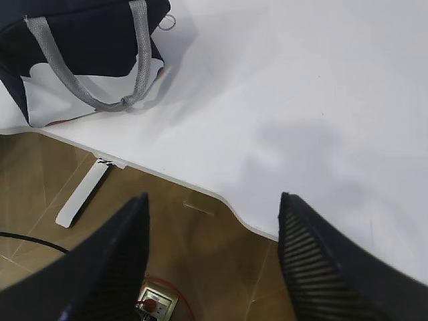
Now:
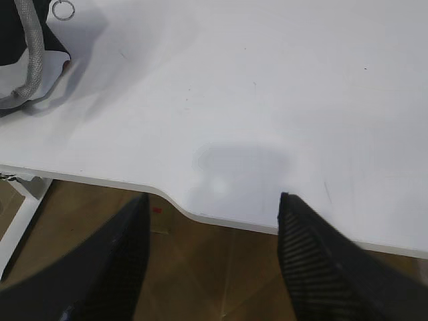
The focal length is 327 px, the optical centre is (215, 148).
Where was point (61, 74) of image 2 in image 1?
[156, 79]
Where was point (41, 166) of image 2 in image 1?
[134, 159]
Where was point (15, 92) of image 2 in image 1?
[124, 100]
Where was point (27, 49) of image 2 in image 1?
[137, 65]
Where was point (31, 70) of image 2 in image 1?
[138, 83]
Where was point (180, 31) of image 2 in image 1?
[261, 50]
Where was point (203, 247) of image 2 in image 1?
[245, 234]
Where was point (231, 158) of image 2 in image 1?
[290, 181]
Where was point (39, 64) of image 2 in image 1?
[144, 79]
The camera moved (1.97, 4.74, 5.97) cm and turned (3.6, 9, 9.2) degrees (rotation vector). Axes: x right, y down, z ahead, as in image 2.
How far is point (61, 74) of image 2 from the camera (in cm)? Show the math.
Same point in image 1: (156, 79)
Lens distortion: small
Without the rotation = (156, 79) rotated by (-3.6, -9, -9.2) degrees = (93, 112)
Disparity in y = 112 - 74 = 38 px
Pixels from centre = 112 - 148 = -36 px
Depth = (focal length * move down - pixels from centre * move ahead) / disparity = (327 * 4.74 - (-36) * 5.97) / 38 = (1549.98 - (-214.92)) / 38 = 1764.9 / 38 = 46.4 cm
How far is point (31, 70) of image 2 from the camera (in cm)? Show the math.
Same point in image 1: (138, 83)
Lens distortion: small
Without the rotation = (138, 83) rotated by (-3.6, -9, -9.2) degrees = (74, 119)
Disparity in y = 119 - 70 = 49 px
Pixels from centre = 119 - 148 = -29 px
Depth = (focal length * move down - pixels from centre * move ahead) / disparity = (327 * 4.74 - (-29) * 5.97) / 49 = (1549.98 - (-173.13)) / 49 = 1723.11 / 49 = 35.2 cm
